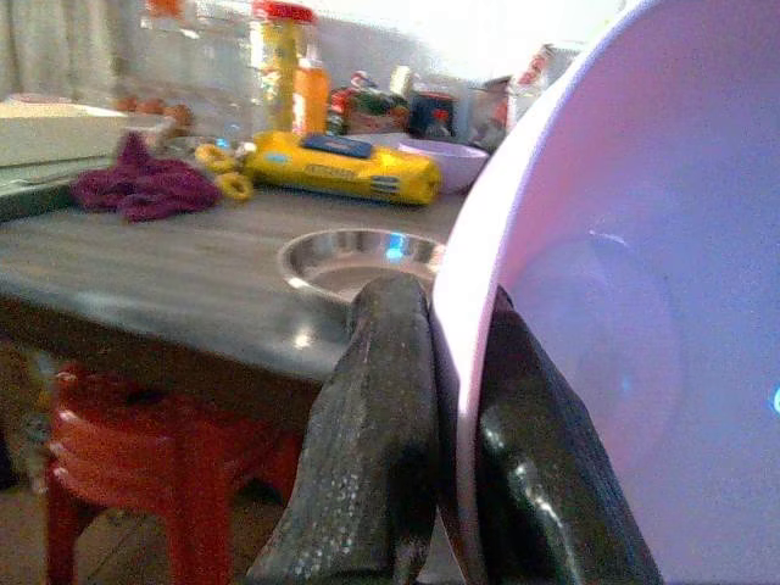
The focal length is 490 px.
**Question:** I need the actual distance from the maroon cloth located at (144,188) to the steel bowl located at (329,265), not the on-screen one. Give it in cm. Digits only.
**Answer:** 23.0

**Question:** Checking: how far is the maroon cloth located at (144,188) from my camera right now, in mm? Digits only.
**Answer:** 480

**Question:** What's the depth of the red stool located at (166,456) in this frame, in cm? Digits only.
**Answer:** 57.2

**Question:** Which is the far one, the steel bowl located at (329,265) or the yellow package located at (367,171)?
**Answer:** yellow package

